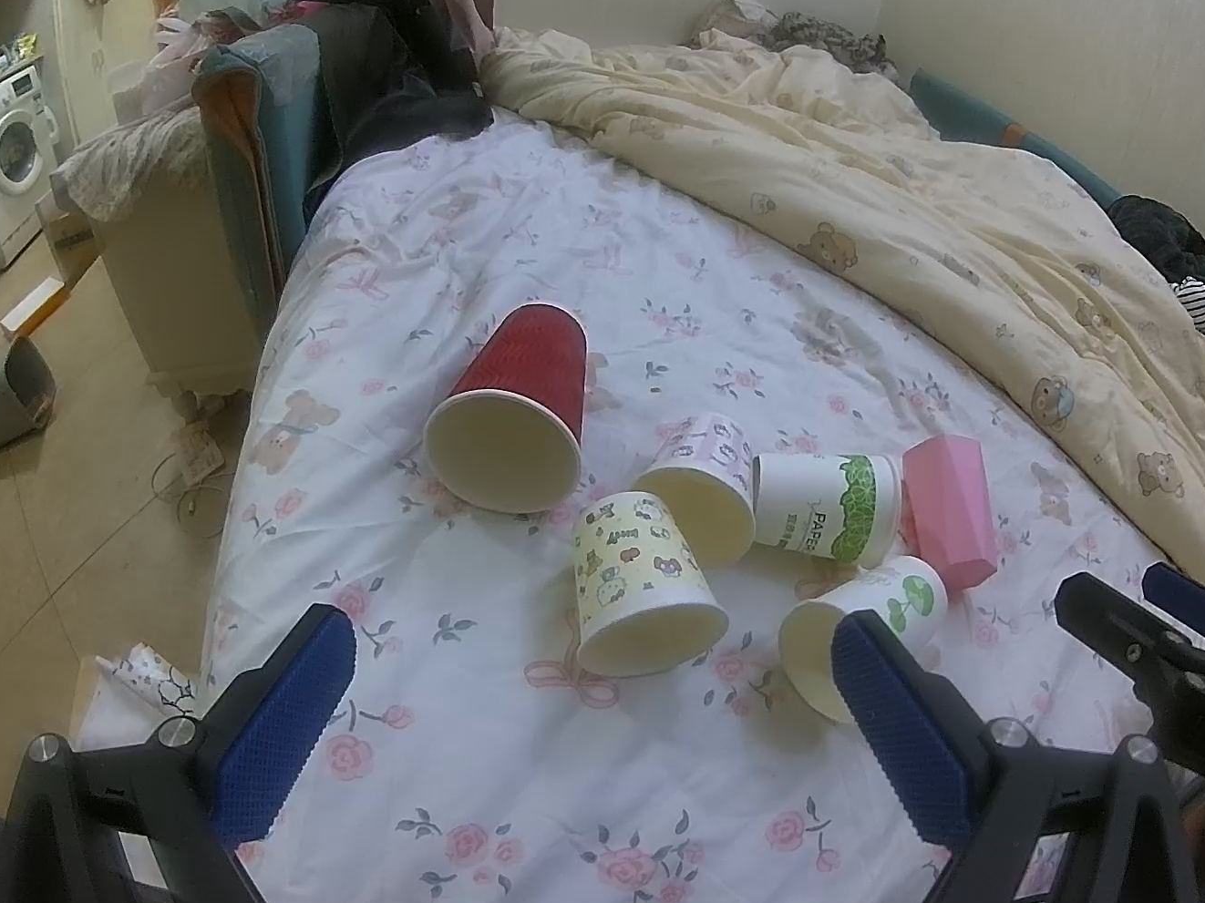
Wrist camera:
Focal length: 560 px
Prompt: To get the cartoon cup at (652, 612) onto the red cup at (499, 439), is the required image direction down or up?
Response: Up.

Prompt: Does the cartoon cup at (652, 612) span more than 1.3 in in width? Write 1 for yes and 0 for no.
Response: 1

